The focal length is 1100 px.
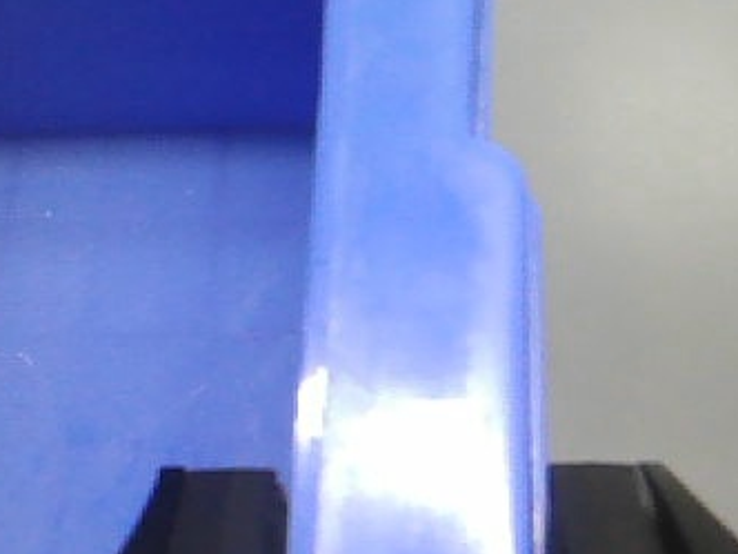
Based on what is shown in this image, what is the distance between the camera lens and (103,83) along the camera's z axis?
0.290m

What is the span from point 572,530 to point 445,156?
0.038 meters

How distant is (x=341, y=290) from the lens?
106mm

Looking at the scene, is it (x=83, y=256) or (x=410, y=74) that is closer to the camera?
(x=410, y=74)

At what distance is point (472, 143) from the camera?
11.1 centimetres

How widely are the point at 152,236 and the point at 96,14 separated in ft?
0.214

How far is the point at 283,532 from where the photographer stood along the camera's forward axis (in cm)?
10.2

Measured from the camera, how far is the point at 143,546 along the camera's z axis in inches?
4.01

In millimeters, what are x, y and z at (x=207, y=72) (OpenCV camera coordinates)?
(-42, -53, 285)

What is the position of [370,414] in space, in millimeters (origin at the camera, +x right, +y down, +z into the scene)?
(0, 12, 99)

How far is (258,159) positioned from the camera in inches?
12.29

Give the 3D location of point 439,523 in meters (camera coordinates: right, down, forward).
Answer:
(0.006, 0.021, 0.095)

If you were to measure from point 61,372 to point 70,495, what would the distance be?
1.22 inches

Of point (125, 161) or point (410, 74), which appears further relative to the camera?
point (125, 161)

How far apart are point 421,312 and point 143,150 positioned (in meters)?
0.228

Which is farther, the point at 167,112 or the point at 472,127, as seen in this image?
the point at 167,112

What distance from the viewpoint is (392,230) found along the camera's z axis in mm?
107

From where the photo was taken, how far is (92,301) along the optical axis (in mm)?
293

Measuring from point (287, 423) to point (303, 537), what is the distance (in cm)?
19.4

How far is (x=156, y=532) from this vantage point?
0.104m
